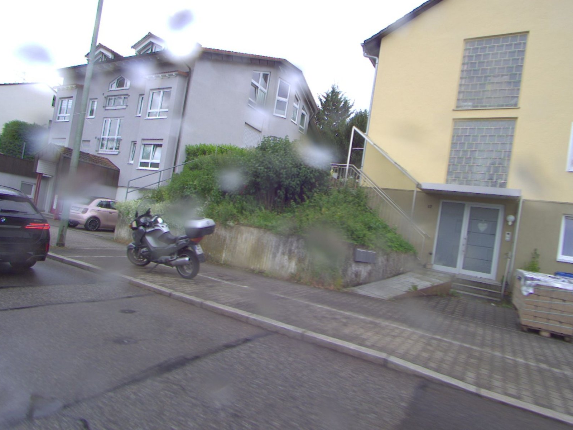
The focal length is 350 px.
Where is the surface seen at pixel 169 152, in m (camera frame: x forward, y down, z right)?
(19.30, -3.25, -6.36)

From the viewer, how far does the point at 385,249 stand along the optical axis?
9870 mm

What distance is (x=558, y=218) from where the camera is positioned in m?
10.6

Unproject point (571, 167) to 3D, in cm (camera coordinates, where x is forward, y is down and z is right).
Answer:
(1064, -137, 863)

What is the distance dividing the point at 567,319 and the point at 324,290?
472 cm

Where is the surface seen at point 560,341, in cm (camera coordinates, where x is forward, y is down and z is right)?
(640, 225, 505)

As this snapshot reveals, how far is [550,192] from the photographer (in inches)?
425

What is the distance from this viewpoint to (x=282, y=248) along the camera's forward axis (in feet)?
31.9

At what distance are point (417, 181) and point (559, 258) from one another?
4809 millimetres

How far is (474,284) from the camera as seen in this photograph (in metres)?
9.78

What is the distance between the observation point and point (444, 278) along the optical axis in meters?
9.94

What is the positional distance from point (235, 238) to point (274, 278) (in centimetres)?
198

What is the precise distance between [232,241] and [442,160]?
7801 mm

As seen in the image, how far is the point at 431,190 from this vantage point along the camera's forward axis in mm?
12230

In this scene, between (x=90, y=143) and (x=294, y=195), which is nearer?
(x=294, y=195)

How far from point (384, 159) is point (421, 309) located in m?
7.10

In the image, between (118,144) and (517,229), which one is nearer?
(517,229)

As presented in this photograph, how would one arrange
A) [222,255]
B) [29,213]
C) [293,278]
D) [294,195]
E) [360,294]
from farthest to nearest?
[294,195]
[222,255]
[293,278]
[360,294]
[29,213]

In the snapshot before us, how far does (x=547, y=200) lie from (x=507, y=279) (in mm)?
3290

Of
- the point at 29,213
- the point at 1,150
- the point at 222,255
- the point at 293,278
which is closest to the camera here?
the point at 29,213

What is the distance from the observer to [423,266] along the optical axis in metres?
12.1

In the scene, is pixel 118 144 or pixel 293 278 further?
pixel 118 144

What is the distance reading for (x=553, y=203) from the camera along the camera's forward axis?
10727 mm
